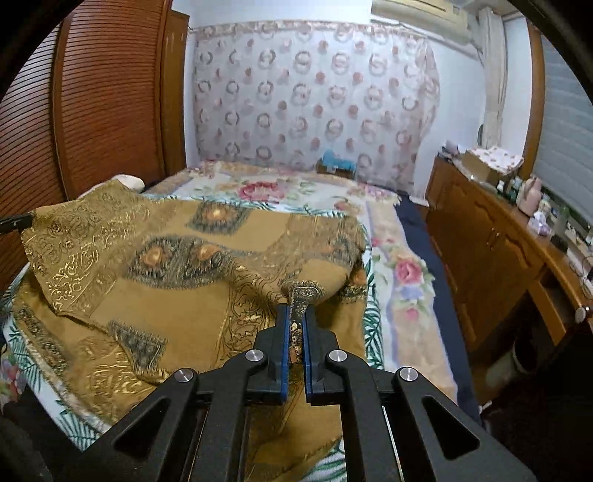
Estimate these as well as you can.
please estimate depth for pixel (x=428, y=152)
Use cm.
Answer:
163.2 cm, roughly.
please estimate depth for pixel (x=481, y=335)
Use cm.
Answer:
81.1 cm, roughly.
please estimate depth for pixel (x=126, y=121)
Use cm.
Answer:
77.9 cm, roughly.
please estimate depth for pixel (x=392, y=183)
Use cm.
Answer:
183.6 cm, roughly.
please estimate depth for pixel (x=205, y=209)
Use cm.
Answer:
35.8 cm, roughly.
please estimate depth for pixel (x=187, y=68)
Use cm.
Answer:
145.6 cm, roughly.
